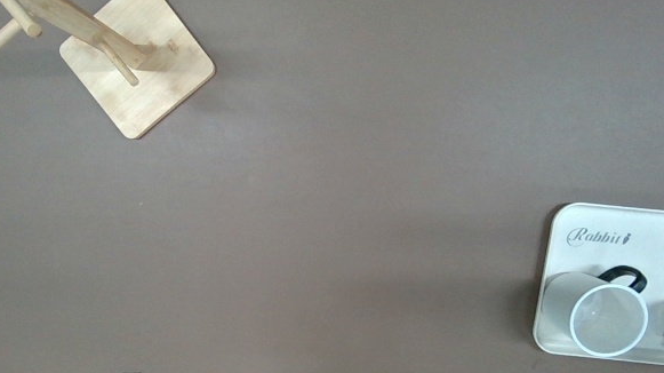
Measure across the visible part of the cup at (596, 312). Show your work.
Real size: about 10.6 cm
Endpoints: (591, 275), (602, 356)
Size in pixels = sqrt((602 - 591)^2 + (356 - 275)^2) = 82 px
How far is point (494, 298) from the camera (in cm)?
64.3
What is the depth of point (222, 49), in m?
0.610
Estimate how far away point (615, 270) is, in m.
0.616
